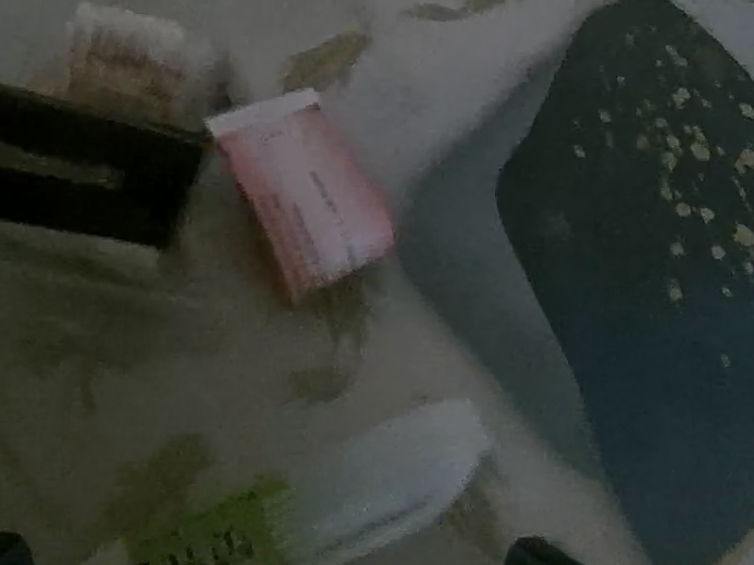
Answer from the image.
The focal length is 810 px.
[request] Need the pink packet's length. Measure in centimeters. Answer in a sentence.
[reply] The physical length of the pink packet comes to roughly 4.6 centimetres.
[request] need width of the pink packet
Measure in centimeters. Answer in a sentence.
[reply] A grasp on the pink packet requires a jaw opening of about 2.6 centimetres.
